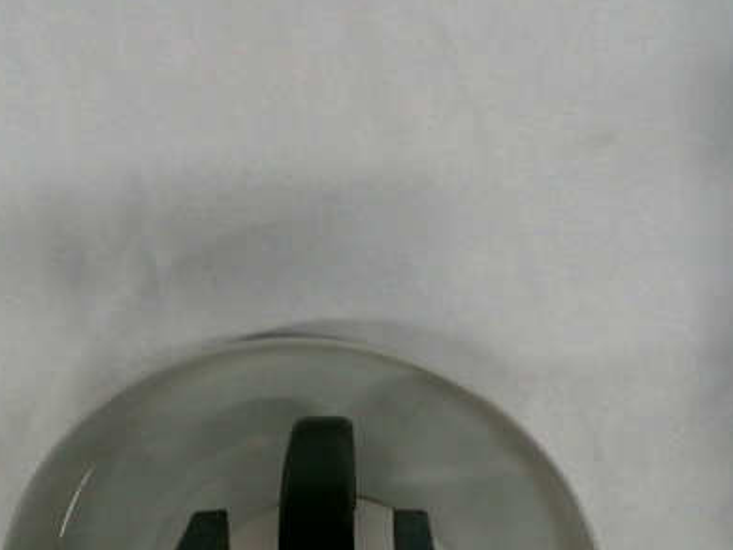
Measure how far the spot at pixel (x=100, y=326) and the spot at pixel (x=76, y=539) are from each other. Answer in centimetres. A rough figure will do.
6

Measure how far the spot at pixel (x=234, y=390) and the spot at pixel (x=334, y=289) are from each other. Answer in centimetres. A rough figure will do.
4

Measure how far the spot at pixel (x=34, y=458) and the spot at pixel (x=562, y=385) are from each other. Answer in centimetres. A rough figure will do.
17

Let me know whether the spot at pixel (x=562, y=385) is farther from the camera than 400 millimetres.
No.

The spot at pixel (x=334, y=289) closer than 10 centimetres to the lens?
No.

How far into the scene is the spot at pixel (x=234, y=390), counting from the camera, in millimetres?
216

